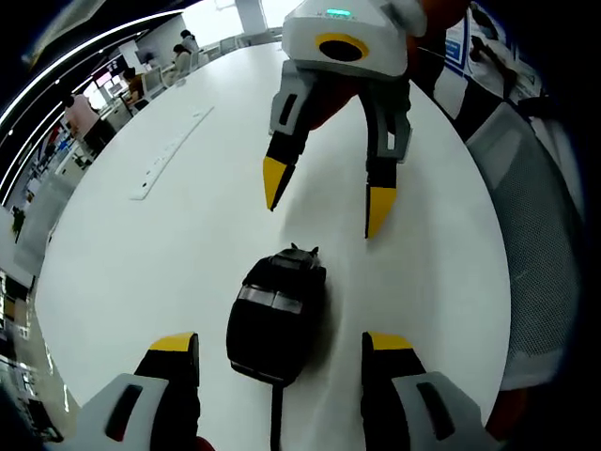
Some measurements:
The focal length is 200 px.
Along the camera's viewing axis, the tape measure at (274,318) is 90 millimetres out.
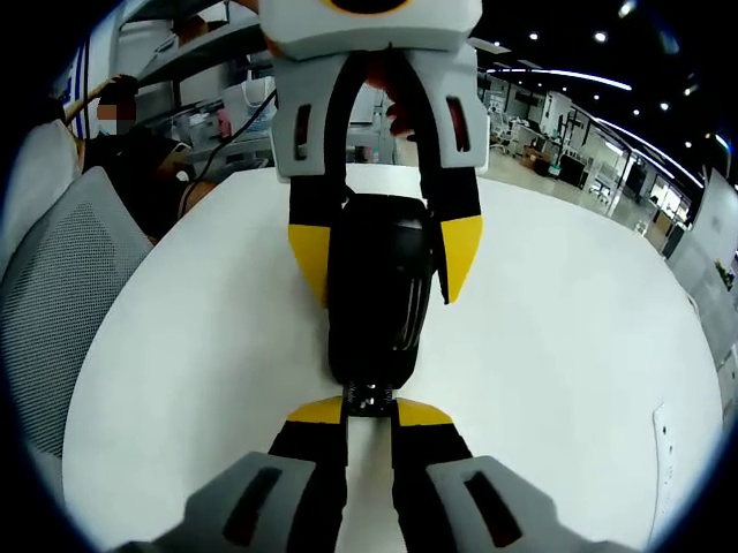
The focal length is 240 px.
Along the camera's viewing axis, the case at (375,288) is 96 millimetres out.
